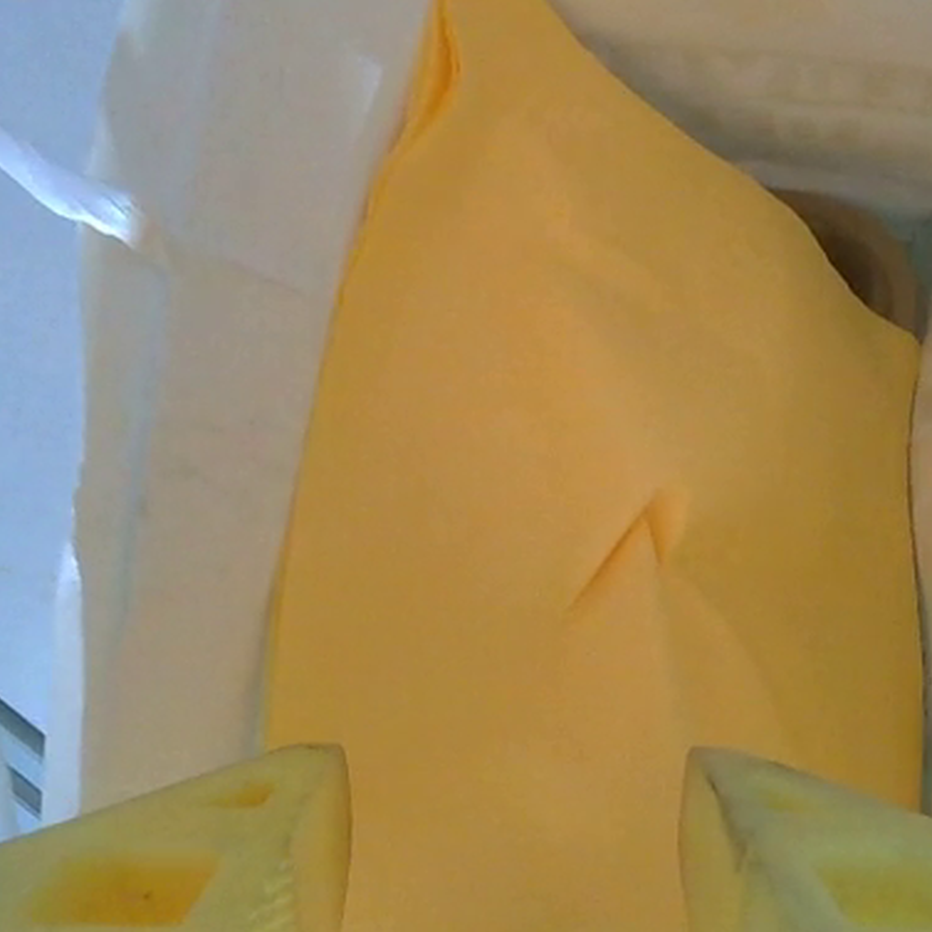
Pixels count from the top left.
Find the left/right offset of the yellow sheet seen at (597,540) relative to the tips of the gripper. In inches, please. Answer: right 0.5
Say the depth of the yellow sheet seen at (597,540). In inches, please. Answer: 6.3
